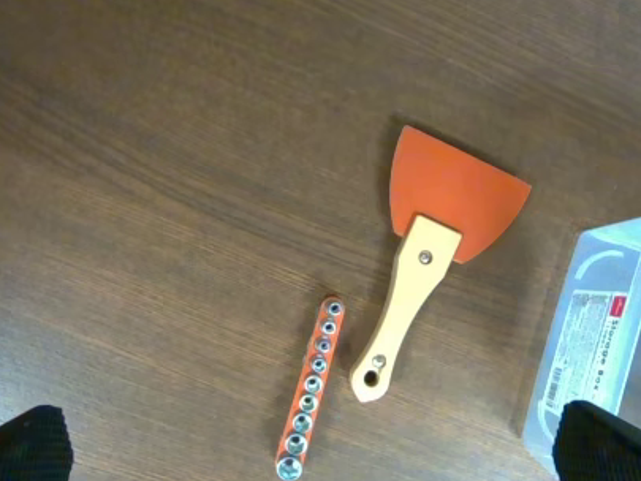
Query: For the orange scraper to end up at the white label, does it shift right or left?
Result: right
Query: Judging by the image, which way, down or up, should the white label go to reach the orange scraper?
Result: up
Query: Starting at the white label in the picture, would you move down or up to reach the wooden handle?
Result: up
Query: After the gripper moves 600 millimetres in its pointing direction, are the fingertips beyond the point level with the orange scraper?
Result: yes
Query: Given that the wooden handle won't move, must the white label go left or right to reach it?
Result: left
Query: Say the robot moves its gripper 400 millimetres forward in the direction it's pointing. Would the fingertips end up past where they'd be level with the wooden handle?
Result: yes
